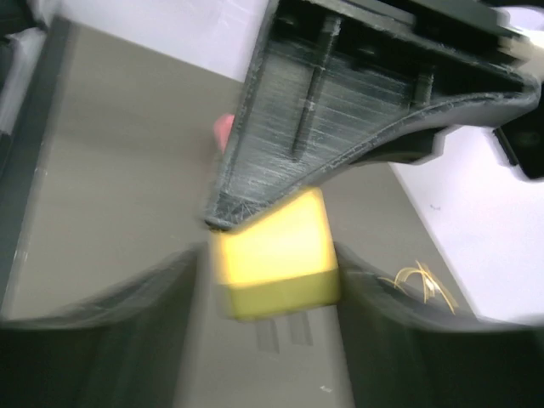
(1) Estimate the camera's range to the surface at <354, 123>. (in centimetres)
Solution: 12.4 cm.
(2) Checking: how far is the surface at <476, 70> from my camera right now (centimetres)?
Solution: 11.8 cm.
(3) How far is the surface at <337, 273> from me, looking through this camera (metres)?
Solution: 0.127 m.
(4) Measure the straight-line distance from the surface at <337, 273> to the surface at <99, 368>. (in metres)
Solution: 0.086 m.
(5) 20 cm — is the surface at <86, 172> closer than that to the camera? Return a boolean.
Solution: False
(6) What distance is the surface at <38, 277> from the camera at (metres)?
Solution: 0.292 m.
